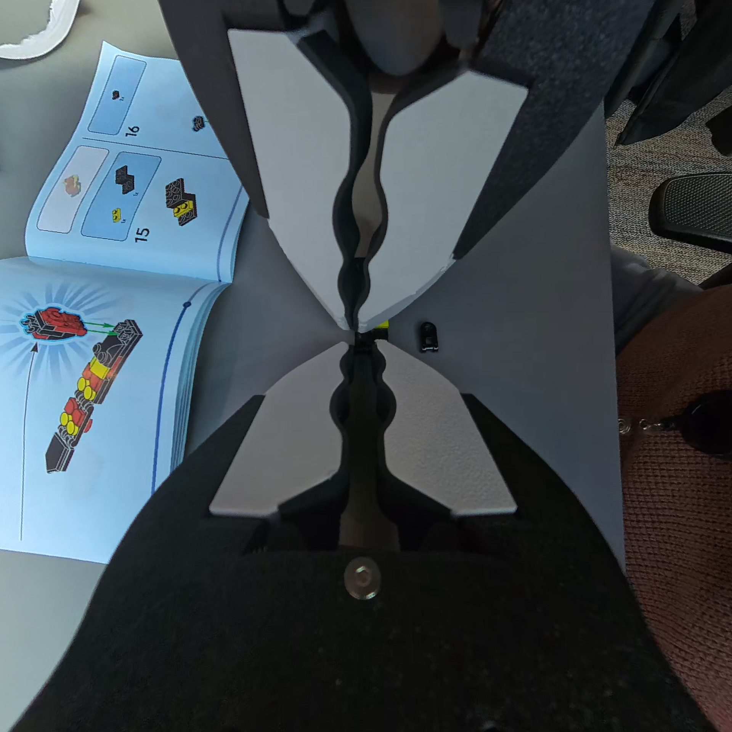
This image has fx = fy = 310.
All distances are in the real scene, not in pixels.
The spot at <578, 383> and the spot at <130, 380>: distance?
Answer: 19.5 centimeters
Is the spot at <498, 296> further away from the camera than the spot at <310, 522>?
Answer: Yep
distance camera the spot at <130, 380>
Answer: 12.0 centimeters
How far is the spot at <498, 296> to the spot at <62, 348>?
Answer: 19.2 centimeters
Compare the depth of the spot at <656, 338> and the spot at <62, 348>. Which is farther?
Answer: The spot at <656, 338>
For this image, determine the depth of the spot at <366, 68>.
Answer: 8.9 centimeters
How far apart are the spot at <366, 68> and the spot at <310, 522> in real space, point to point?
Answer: 12.4 centimeters
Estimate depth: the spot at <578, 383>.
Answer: 14.6 centimeters
